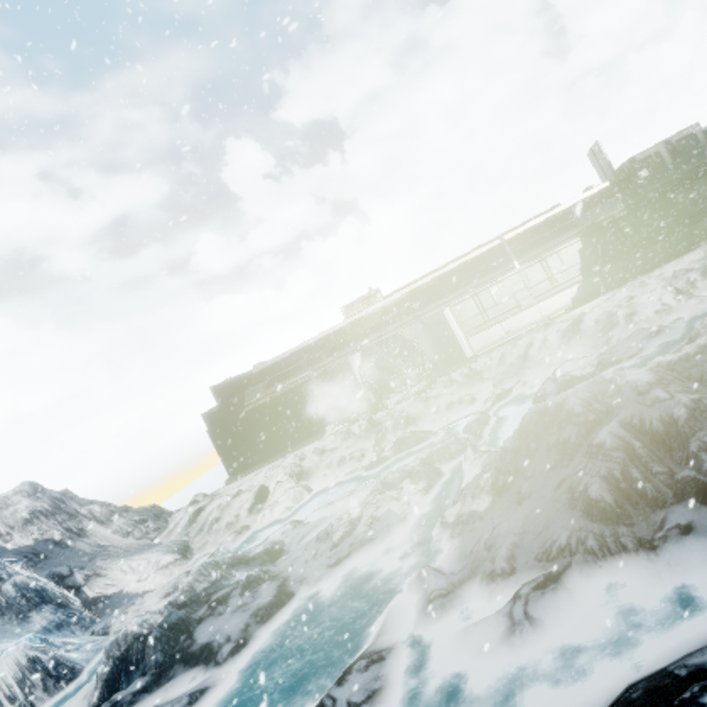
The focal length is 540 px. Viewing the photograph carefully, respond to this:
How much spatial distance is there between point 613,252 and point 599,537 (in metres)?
18.6

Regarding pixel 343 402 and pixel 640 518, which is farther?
pixel 343 402

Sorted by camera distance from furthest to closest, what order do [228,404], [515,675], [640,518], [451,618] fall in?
[228,404]
[451,618]
[640,518]
[515,675]

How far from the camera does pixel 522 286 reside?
79.9 feet

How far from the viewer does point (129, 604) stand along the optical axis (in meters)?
20.3

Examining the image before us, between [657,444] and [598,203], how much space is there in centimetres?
2004

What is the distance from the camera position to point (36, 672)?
1615 cm

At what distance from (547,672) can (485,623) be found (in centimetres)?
132

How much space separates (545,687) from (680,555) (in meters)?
2.38

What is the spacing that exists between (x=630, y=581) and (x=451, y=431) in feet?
41.5

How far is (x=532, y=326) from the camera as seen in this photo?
80.6ft

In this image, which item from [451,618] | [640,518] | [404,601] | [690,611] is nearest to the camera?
[690,611]

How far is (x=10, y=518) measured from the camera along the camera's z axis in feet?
84.4

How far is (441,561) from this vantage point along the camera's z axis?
10735 mm

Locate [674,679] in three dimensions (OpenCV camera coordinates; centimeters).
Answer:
(292, 294, 492)

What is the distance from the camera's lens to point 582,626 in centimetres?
707

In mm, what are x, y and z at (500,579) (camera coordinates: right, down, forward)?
(2354, 3519, 8722)

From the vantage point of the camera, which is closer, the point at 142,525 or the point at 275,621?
the point at 275,621

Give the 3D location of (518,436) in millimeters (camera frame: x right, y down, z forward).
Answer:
(3478, 1696, 11155)

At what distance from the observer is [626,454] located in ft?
27.3

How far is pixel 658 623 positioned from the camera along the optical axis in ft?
21.2

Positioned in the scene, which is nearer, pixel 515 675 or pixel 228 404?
pixel 515 675

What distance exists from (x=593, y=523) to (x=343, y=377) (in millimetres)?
20055
